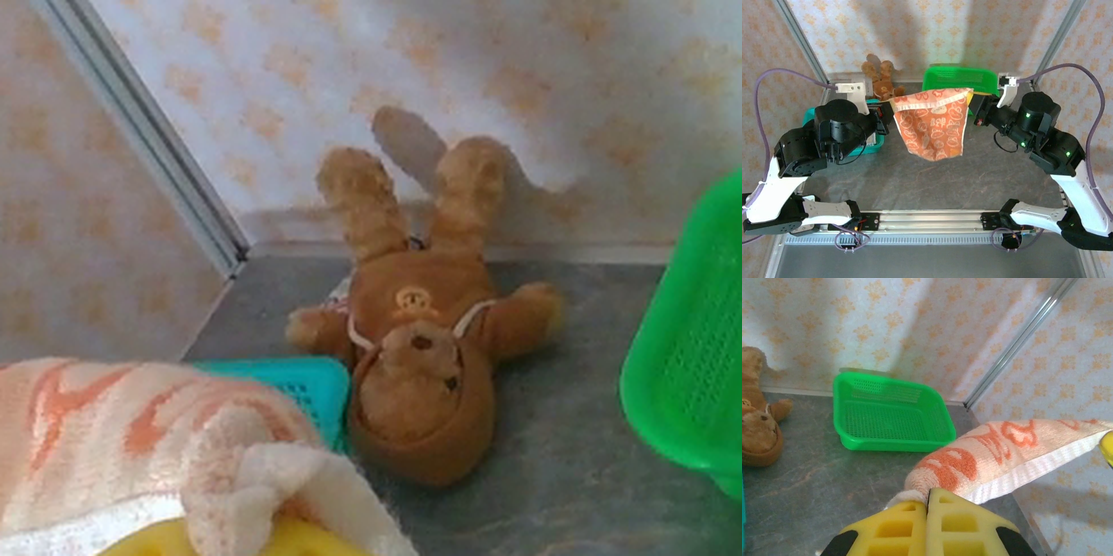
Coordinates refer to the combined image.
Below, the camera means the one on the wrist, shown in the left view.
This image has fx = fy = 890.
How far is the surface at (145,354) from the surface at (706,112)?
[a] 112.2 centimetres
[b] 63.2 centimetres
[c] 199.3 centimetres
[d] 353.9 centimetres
[b] 63.2 centimetres
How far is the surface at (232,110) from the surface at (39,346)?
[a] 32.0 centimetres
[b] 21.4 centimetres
[a] 32.0 centimetres
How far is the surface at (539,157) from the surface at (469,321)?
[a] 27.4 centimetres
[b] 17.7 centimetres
[b] 17.7 centimetres
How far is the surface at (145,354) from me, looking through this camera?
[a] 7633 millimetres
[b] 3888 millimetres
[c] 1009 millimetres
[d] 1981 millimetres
[c] 1009 millimetres
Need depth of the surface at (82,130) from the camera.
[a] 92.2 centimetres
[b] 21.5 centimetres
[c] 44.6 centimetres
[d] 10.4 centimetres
[a] 92.2 centimetres
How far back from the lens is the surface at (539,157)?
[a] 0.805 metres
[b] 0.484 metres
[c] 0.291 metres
[a] 0.805 metres
